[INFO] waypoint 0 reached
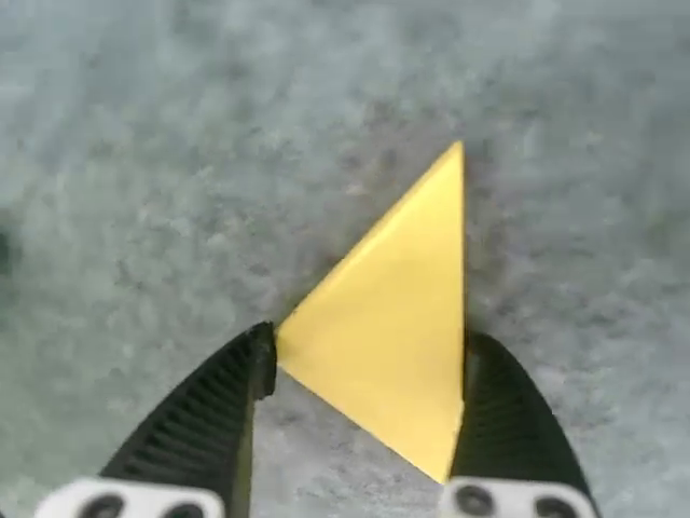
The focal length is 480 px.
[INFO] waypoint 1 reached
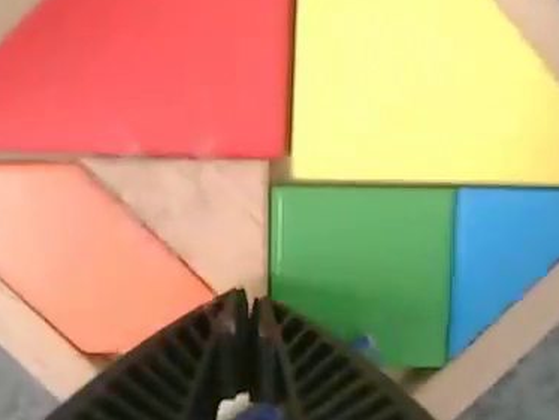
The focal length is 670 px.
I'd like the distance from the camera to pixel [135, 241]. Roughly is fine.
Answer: The distance between the lens and pixel [135, 241] is 125 mm.
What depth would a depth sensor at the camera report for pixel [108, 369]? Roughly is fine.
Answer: From the viewpoint of this photo, pixel [108, 369] is 101 mm away.
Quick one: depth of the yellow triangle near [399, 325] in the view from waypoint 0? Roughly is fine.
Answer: As far as I can tell, the yellow triangle near [399, 325] in the view from waypoint 0 is 102 mm from the camera.
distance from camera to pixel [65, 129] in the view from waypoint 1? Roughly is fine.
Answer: The scene depth at pixel [65, 129] in the view from waypoint 1 is 121 mm.
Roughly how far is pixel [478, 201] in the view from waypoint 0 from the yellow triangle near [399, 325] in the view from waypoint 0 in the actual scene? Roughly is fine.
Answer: As the crow flies, pixel [478, 201] in the view from waypoint 0 to the yellow triangle near [399, 325] in the view from waypoint 0 is 30 mm.
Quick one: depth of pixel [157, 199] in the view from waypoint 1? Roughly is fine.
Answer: Pixel [157, 199] in the view from waypoint 1 lies at roughly 124 mm from the camera.
